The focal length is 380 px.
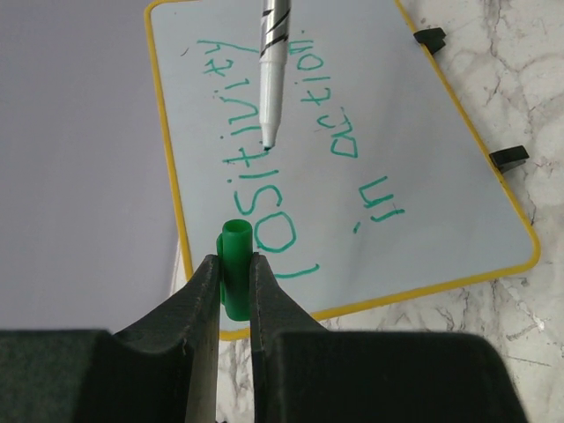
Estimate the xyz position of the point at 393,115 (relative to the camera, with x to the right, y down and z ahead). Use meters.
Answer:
(0.102, -0.089, 0.358)

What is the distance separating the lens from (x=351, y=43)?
0.394 meters

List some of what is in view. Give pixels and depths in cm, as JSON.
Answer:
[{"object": "green marker cap", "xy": [234, 243], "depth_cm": 13.5}, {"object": "white marker", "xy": [271, 70], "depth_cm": 13.3}]

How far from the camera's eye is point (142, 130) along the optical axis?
2.210ft

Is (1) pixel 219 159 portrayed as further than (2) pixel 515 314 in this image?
No

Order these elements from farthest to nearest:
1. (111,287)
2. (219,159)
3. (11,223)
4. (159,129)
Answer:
(159,129) > (111,287) > (11,223) > (219,159)

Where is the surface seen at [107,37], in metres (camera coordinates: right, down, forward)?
(-0.293, -0.291, 0.617)

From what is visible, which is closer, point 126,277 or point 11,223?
point 11,223

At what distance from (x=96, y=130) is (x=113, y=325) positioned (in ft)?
1.154

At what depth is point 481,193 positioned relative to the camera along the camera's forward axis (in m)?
0.330

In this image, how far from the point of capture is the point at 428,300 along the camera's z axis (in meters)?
0.393

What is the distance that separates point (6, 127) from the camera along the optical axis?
52.4cm

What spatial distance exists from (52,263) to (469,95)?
61.9 cm

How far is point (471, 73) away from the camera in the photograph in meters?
0.397

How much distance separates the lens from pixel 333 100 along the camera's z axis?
35.7 cm

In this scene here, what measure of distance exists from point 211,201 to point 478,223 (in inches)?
8.50

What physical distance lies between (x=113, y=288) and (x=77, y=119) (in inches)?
11.61

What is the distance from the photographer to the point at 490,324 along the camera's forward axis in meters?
0.354
